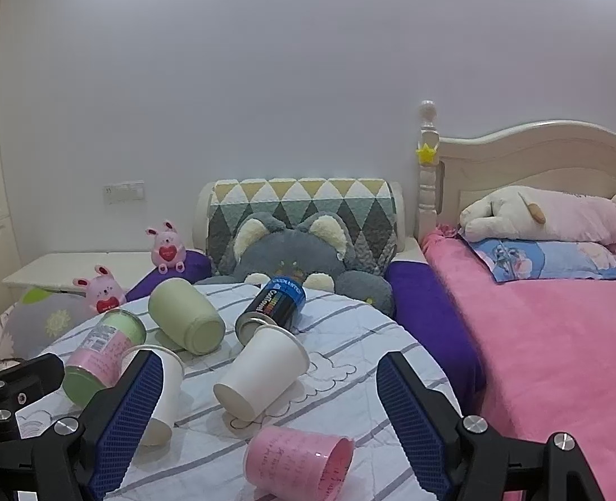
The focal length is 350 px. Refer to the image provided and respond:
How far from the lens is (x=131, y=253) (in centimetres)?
147.5

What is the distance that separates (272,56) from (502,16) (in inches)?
36.63

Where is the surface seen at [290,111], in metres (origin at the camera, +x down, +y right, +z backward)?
(-0.505, -0.055, -1.193)

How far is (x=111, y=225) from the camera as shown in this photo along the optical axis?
4.700 ft

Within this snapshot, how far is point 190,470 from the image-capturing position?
0.800 feet

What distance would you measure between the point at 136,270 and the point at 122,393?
1.377 metres

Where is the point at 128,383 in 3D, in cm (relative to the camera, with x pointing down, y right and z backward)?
(3.9, -5.2, -8.6)

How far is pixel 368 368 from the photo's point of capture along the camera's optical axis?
38.4 centimetres

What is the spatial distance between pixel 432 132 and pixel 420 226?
1.147 ft

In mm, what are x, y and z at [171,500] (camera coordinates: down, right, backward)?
(202, -105, -210)

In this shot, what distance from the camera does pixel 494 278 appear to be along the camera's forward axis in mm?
907

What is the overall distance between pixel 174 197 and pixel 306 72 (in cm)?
72.9

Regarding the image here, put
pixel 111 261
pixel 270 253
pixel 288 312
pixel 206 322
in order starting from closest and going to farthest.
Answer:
pixel 206 322 < pixel 288 312 < pixel 270 253 < pixel 111 261

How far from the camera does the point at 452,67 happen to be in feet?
3.505

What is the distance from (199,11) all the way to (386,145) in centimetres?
88.6

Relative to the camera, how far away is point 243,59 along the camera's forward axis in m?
1.131

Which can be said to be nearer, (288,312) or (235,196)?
(288,312)

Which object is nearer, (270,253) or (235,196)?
(270,253)

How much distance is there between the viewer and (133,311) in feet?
1.655

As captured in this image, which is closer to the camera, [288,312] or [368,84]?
[288,312]

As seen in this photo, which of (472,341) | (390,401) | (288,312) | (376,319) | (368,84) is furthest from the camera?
(368,84)

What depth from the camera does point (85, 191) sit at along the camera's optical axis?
1380 mm

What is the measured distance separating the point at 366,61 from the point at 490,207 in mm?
675
